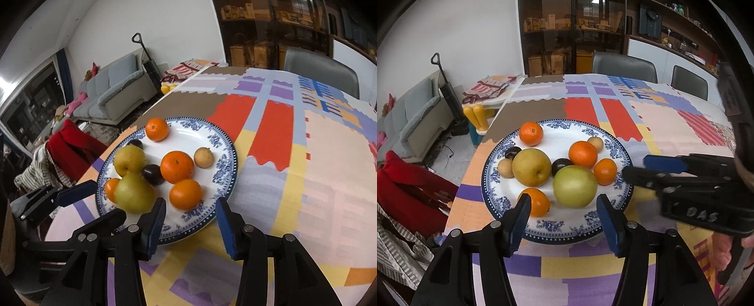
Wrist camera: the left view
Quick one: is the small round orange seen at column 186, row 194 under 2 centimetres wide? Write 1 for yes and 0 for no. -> 0
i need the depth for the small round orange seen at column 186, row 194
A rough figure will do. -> Along the camera's viewing axis, the small round orange seen at column 186, row 194 is 0.14 metres out.
